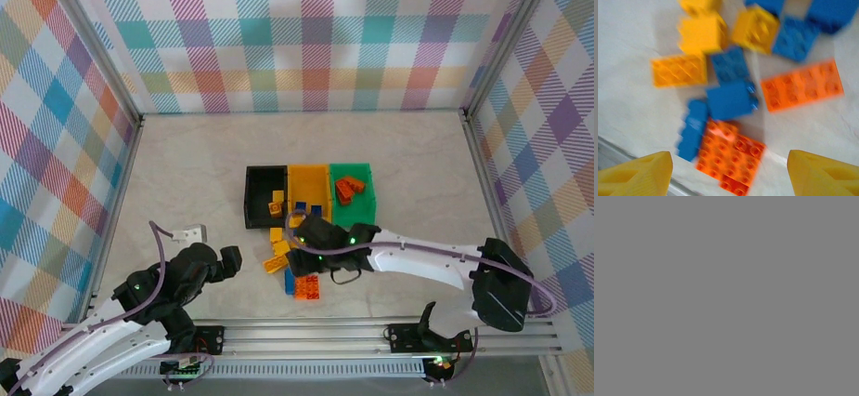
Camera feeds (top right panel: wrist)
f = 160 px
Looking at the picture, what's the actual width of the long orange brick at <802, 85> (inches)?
The long orange brick at <802, 85>: about 1.2 inches.
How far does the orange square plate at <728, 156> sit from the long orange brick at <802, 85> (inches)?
I get 3.9 inches.
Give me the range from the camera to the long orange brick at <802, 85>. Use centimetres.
It's 13.9 centimetres away.
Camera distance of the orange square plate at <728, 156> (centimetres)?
About 16.4 centimetres from the camera.
